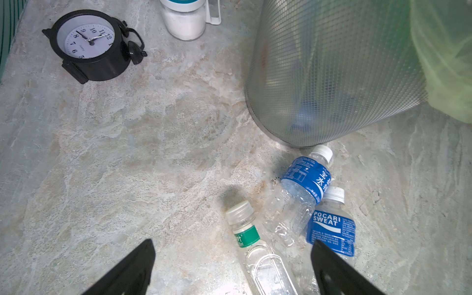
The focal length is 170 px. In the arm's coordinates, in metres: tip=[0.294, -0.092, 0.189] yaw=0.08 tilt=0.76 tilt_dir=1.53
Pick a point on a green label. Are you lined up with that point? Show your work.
Green label: at (246, 238)
Going straight down, the gripper lands at: (217, 218)
Error right in the picture ≈ 0.038 m
Error up in the picture ≈ -0.020 m
Picture right, in the arm's axes = (cos(yaw), sin(yaw)) = (cos(0.08), sin(0.08)) = (0.997, 0.080)
Picture up, in the arm's axes = (-sin(yaw), cos(yaw)) = (-0.080, 0.997)
Move = error right × picture right + error up × picture up = 0.038 × (0.997, 0.080) + (-0.020) × (-0.080, 0.997) = (0.039, -0.017) m
New position = tip + move = (0.294, -0.092) + (0.039, -0.017) = (0.333, -0.109) m
Length of the move = √(0.039² + (-0.017)²) = 0.043 m
Lined up (within 0.02 m)? 0.043 ≥ 0.02, so no
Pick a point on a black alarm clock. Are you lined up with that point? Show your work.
Black alarm clock: at (86, 36)
Going straight down, the gripper lands at: (217, 218)
Error right in the picture ≈ -0.234 m
Error up in the picture ≈ 0.282 m
Picture right, in the arm's axes = (cos(yaw), sin(yaw)) = (cos(0.08), sin(0.08)) = (0.997, 0.080)
Picture up, in the arm's axes = (-sin(yaw), cos(yaw)) = (-0.080, 0.997)
Move = error right × picture right + error up × picture up = -0.234 × (0.997, 0.080) + 0.282 × (-0.080, 0.997) = (-0.256, 0.262) m
New position = tip + move = (0.294, -0.092) + (-0.256, 0.262) = (0.038, 0.170) m
Length of the move = √((-0.256)² + 0.262²) = 0.366 m
Lined up (within 0.02 m)? 0.366 ≥ 0.02, so no
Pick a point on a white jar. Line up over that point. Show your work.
White jar: at (185, 14)
Going straight down, the gripper lands at: (217, 218)
Error right in the picture ≈ -0.066 m
Error up in the picture ≈ 0.324 m
Picture right, in the arm's axes = (cos(yaw), sin(yaw)) = (cos(0.08), sin(0.08)) = (0.997, 0.080)
Picture up, in the arm's axes = (-sin(yaw), cos(yaw)) = (-0.080, 0.997)
Move = error right × picture right + error up × picture up = -0.066 × (0.997, 0.080) + 0.324 × (-0.080, 0.997) = (-0.092, 0.318) m
New position = tip + move = (0.294, -0.092) + (-0.092, 0.318) = (0.202, 0.226) m
Length of the move = √((-0.092)² + 0.318²) = 0.331 m
Already lined up (within 0.02 m)? 0.331 ≥ 0.02, so no
